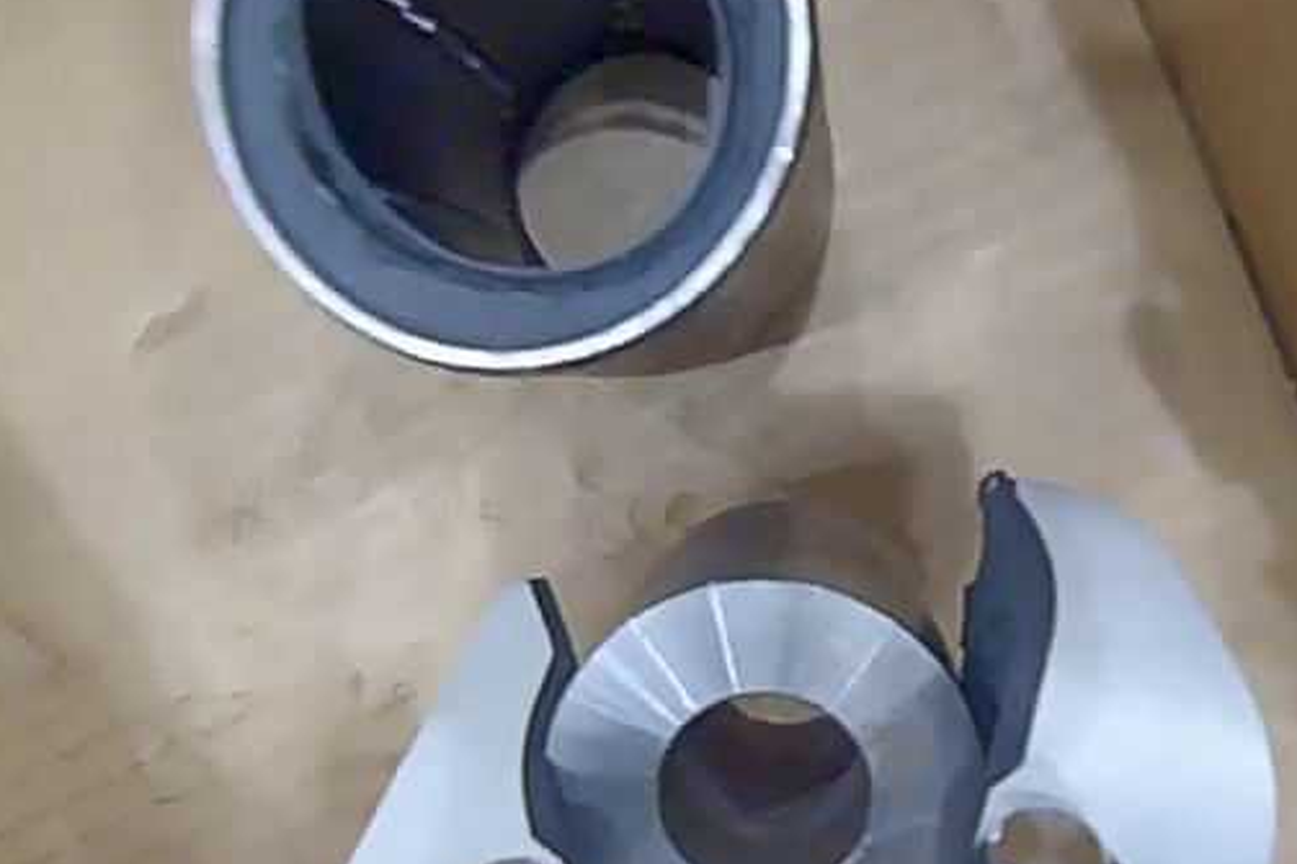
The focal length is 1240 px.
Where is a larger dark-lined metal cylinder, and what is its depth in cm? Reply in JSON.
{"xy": [501, 32], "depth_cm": 13.3}
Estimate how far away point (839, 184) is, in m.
0.16
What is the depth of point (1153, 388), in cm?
16.5
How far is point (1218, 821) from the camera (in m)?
0.09
